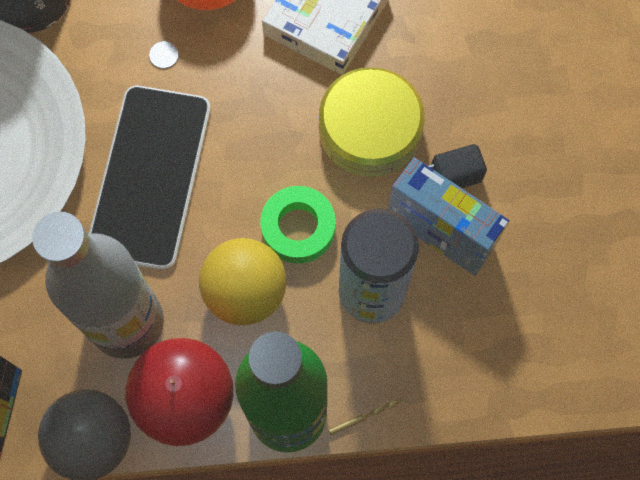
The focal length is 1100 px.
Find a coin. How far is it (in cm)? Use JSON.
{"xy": [164, 55], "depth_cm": 93.1}
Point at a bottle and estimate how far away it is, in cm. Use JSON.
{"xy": [283, 392], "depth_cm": 65.3}
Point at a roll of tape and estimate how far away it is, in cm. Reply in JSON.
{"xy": [296, 202], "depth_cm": 87.6}
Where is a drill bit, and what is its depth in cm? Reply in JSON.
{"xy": [362, 417], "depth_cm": 84.0}
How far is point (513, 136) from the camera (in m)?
0.911
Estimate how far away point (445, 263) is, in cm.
88.0
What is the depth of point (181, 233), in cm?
88.1
